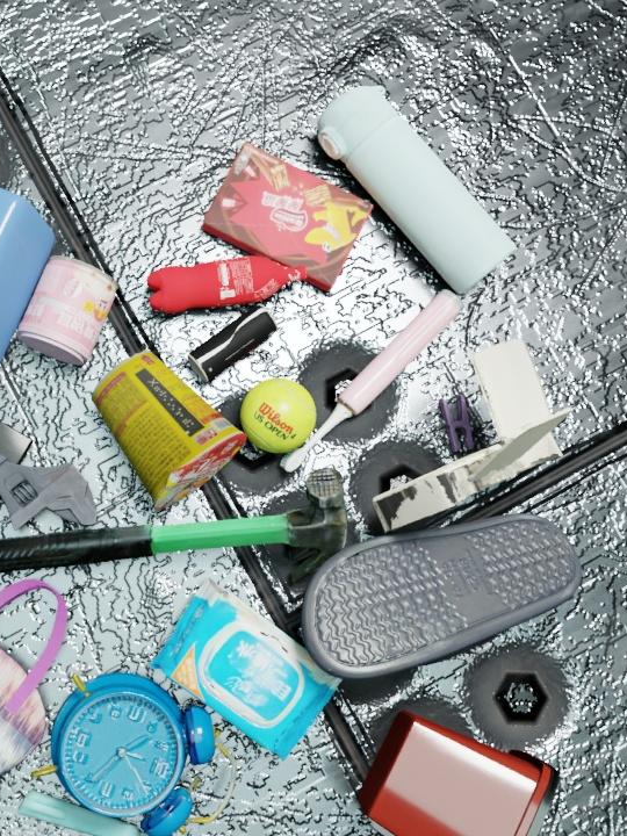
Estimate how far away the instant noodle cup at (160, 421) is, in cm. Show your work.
Endpoints: (113, 369), (207, 481)
Real size ≈ 12.5 cm
Apparent size = √((207 - 113)² + (481 - 369)²) = 146 px
Focal length ≈ 1070 px
Depth = focal length · real size / apparent size = 1070 · 12.5 / 146 = 91.6 cm
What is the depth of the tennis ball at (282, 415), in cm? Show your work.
Endpoints: (240, 415), (316, 415)
Real size ≈ 6.6 cm
Apparent size = 316 - 240 = 76 px
Depth = focal length · real size / apparent size = 1070 · 6.6 / 76 = 92.9 cm
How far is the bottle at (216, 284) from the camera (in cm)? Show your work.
Endpoints: (150, 297), (306, 275)
Real size ≈ 14.1 cm
Apparent size = √((306 - 150)² + (297 - 275)²) = 158 px
Depth = focal length · real size / apparent size = 1070 · 14.1 / 158 = 95.5 cm
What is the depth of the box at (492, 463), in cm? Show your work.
Endpoints: (373, 508), (571, 409)
Real size ≈ 18.0 cm
Apparent size = √((571 - 373)² + (508 - 409)²) = 221 px
Depth = focal length · real size / apparent size = 1070 · 18.0 / 221 = 87.1 cm
